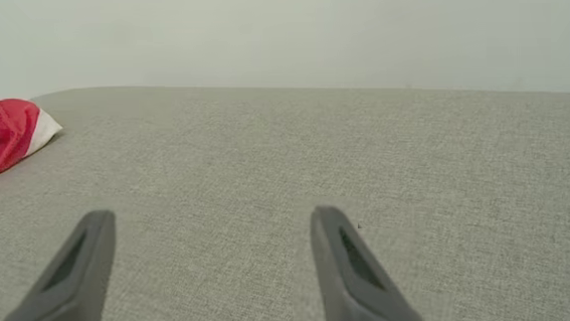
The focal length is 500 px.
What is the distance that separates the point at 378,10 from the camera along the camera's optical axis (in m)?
0.56

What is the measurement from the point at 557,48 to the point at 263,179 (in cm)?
35.9

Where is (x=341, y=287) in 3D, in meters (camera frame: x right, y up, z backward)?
(0.010, -0.023, -0.088)

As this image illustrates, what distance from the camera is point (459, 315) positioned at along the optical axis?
19.8cm

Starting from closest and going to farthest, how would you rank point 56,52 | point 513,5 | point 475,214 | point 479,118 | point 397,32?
point 475,214, point 479,118, point 513,5, point 397,32, point 56,52

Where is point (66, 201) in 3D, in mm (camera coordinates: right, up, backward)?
(-152, -28, -328)

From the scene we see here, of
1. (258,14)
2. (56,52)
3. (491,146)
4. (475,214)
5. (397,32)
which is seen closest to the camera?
(475,214)

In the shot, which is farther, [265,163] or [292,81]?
[292,81]

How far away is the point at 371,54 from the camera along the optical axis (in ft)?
1.93

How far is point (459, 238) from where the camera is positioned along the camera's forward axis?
0.769 feet

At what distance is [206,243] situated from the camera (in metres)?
0.26

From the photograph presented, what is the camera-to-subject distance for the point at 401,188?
27.5 centimetres

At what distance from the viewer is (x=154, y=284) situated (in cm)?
24.4

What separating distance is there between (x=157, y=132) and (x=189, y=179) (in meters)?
0.10

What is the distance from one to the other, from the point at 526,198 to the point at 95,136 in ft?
1.09

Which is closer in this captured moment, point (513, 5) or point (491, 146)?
point (491, 146)

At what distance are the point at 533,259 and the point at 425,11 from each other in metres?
0.38

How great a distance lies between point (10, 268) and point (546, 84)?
20.18 inches

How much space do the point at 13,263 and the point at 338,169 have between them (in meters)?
0.21

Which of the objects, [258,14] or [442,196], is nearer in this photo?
[442,196]

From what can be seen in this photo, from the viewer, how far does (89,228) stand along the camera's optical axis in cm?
9.6

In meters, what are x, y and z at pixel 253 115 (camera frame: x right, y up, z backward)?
(-0.026, 0.037, -0.403)

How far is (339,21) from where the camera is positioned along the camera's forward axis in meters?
0.58
